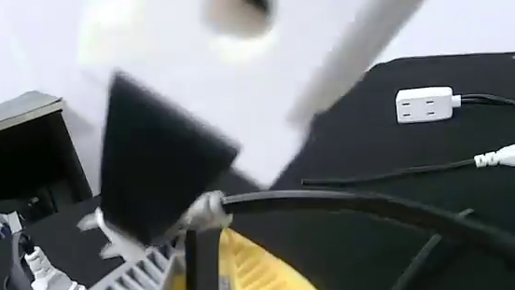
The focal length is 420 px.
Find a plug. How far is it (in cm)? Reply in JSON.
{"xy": [426, 104], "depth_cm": 38.8}
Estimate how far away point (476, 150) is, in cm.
33.7
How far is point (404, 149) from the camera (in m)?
0.37
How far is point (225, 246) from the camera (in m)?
0.13
